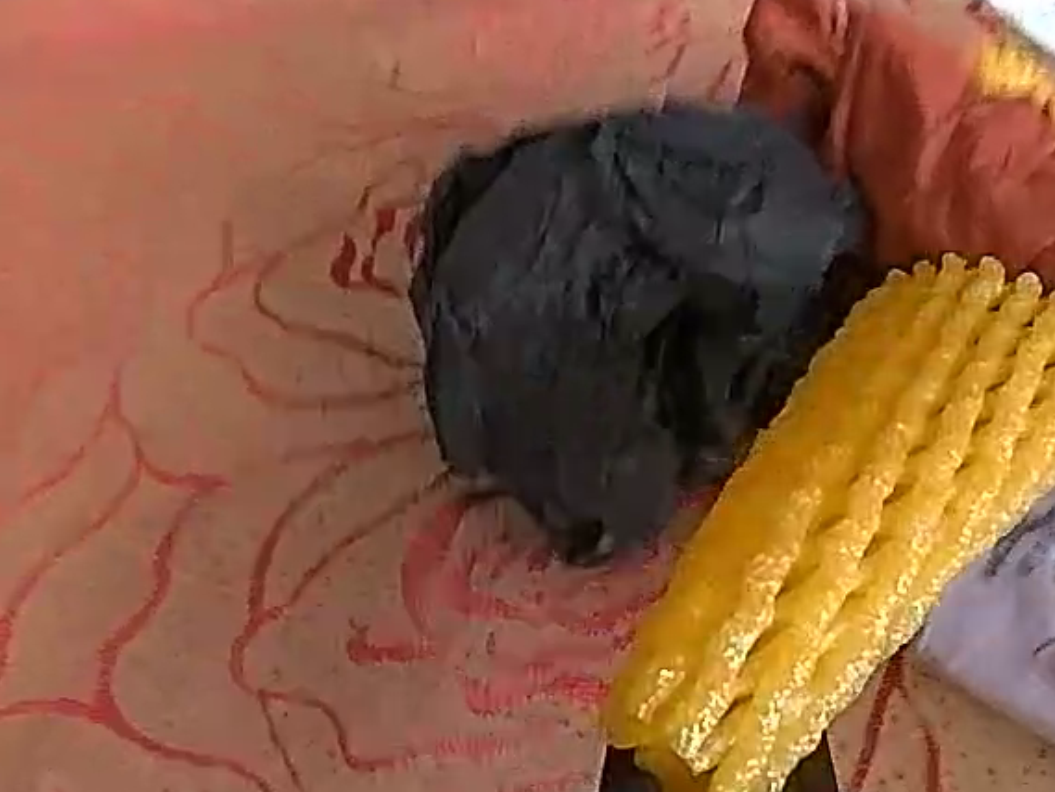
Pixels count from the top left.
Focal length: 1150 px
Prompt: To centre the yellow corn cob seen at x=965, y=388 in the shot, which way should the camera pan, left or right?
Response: Right.

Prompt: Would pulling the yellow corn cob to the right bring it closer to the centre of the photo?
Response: No.

